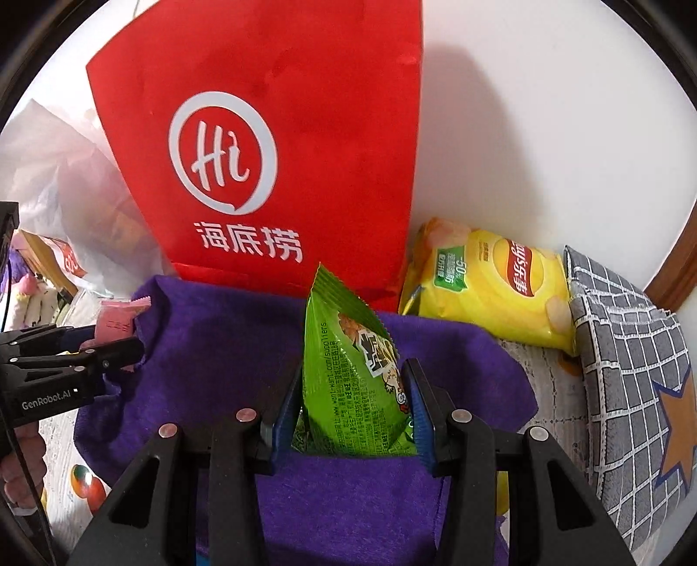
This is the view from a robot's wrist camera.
[request] Looking at this photo, is the purple cloth located at (x=217, y=348) or the upright green foil snack pouch located at (x=348, y=374) farther from where the picture was taken? Format: JSON
[reply] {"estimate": "purple cloth"}
[request] In terms of depth, which comes first from the camera: the spot at pixel (x=378, y=180) or the spot at pixel (x=454, y=429)? Format: JSON
[reply] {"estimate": "spot at pixel (x=454, y=429)"}
[request] Need to know the nearer one: the spot at pixel (x=333, y=195) or the spot at pixel (x=143, y=284). Format: JSON
[reply] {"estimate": "spot at pixel (x=333, y=195)"}
[request] Please give distance of the upright green foil snack pouch located at (x=348, y=374) from the purple cloth located at (x=217, y=348). (Unit: m) No need to be exact. Format: JSON
[reply] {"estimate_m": 0.18}
[request] What's the difference between how far the spot at pixel (x=288, y=254) is and how far the spot at pixel (x=340, y=148) is from the camera in m? No need to be exact. Format: JSON
[reply] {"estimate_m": 0.06}
